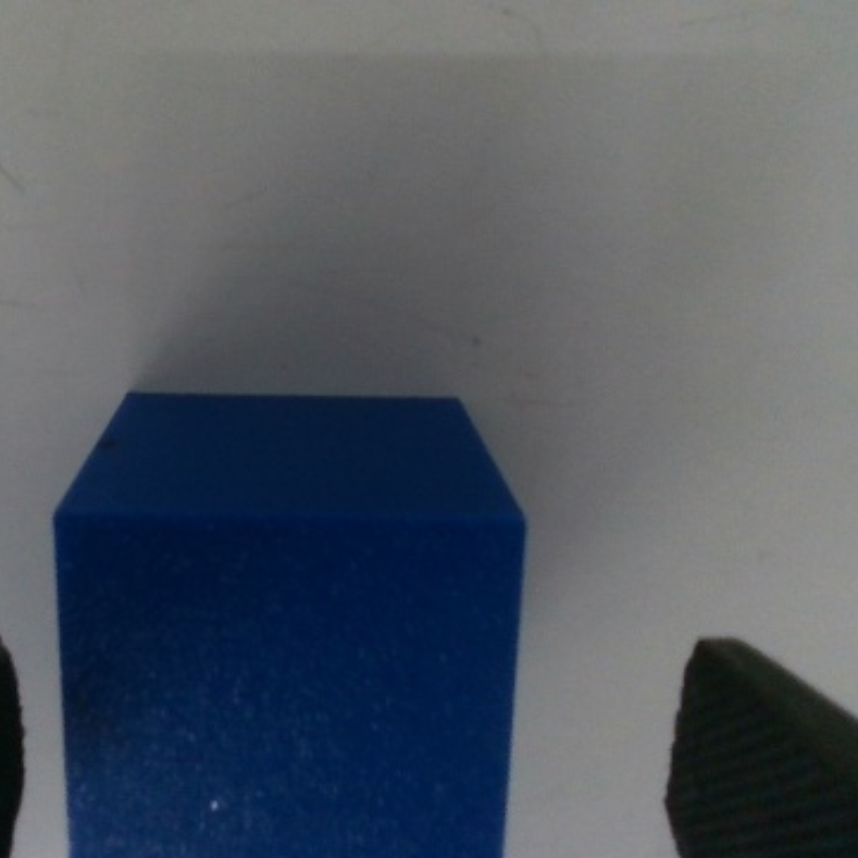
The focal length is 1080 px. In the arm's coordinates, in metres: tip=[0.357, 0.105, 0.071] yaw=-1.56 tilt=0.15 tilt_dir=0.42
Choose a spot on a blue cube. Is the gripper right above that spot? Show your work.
Blue cube: pixel (287, 527)
Spot straight below the gripper: (351, 695)
Error right in the picture ≈ -0.007 m
Error up in the picture ≈ 0.020 m
Picture right, in the arm's axes = (cos(yaw), sin(yaw)) = (cos(-1.56), sin(-1.56)) = (0.011, -1.000)
Picture up, in the arm's axes = (-sin(yaw), cos(yaw)) = (1.000, 0.011)
Move = error right × picture right + error up × picture up = -0.007 × (0.011, -1.000) + 0.020 × (1.000, 0.011) = (0.020, 0.007) m
New position = tip + move = (0.357, 0.105) + (0.020, 0.007) = (0.377, 0.112) m
Distance to move = √(0.020² + 0.007²) = 0.021 m
Lined up (within 0.02 m)? 0.021 ≥ 0.02, so no
